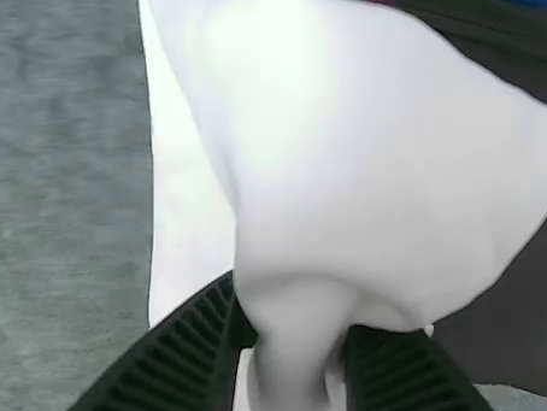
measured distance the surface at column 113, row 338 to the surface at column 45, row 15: 0.162 meters
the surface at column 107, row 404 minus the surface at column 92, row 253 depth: -0.196 meters
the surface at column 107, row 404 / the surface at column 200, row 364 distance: 0.017 meters
